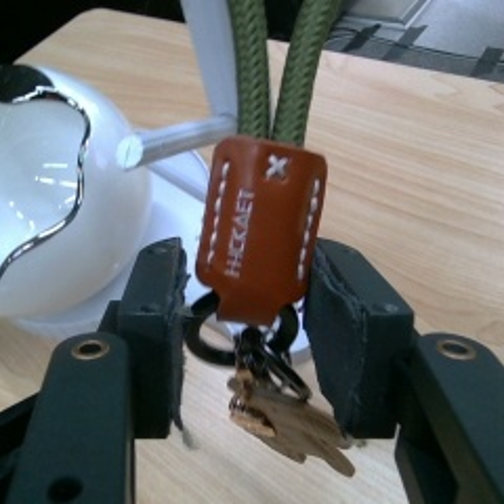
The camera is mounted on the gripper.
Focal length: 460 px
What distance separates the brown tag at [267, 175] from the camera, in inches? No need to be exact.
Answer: 3 inches.
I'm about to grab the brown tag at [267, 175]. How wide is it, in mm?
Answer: 22 millimeters.
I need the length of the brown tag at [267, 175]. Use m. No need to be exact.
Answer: 0.04 meters.
